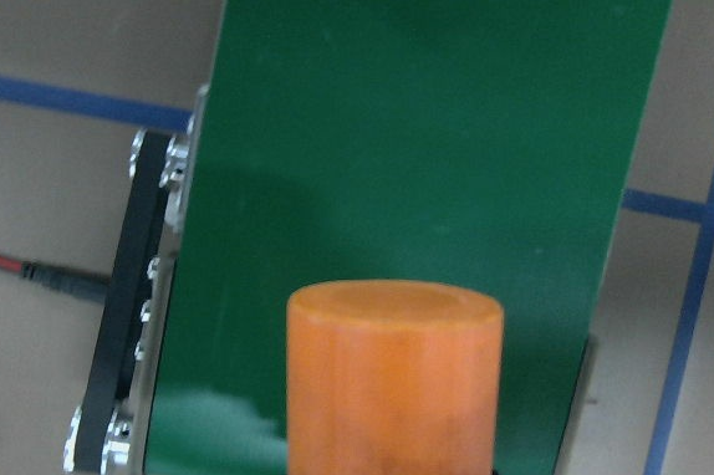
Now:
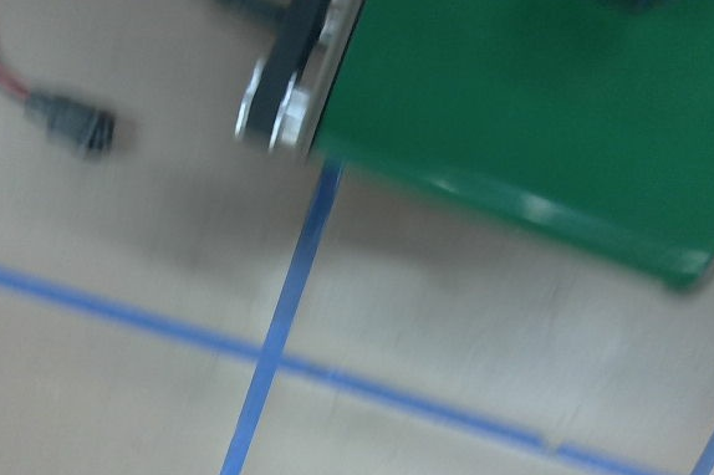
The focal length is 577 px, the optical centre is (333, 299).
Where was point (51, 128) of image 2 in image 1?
out of view
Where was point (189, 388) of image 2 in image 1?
out of view
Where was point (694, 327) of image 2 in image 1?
[582, 449]
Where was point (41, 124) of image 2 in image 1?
out of view
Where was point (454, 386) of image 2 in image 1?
out of view
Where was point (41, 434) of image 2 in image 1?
out of view
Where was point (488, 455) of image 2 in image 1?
out of view
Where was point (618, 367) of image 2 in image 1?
out of view
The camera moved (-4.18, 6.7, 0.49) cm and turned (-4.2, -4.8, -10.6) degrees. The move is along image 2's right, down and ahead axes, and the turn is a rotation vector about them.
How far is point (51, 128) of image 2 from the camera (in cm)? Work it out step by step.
Same point in image 1: out of view, so can't triangulate
Estimated depth ≈ 27.0 cm
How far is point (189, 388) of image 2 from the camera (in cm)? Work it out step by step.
Same point in image 1: out of view, so can't triangulate
Estimated depth ≈ 30.1 cm
